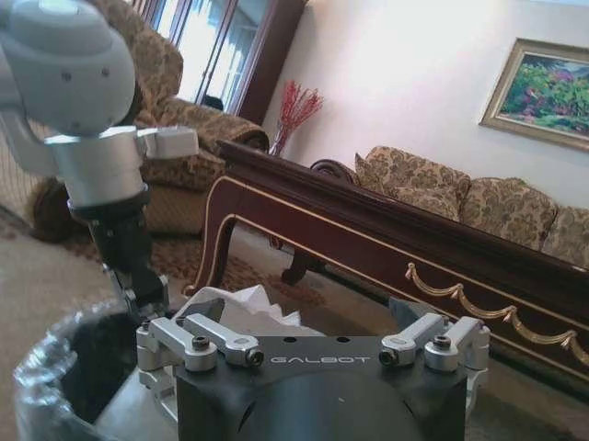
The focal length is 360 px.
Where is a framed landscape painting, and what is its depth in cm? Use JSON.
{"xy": [538, 101], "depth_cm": 249.1}
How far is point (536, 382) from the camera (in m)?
1.621
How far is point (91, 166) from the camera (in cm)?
29.1
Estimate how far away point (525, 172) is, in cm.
251.4
